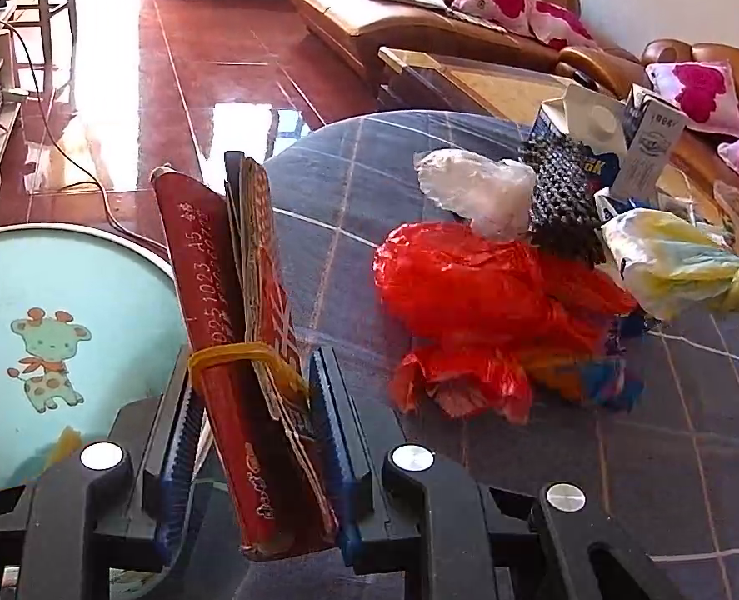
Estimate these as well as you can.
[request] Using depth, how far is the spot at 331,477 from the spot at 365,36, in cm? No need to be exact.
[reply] approximately 211 cm
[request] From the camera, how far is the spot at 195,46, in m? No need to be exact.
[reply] approximately 2.19 m
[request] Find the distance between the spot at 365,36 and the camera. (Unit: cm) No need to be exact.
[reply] approximately 190 cm
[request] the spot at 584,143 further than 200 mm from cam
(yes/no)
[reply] yes
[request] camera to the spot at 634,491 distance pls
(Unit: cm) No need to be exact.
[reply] approximately 25 cm
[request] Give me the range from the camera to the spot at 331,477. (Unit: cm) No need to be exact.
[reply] approximately 9 cm
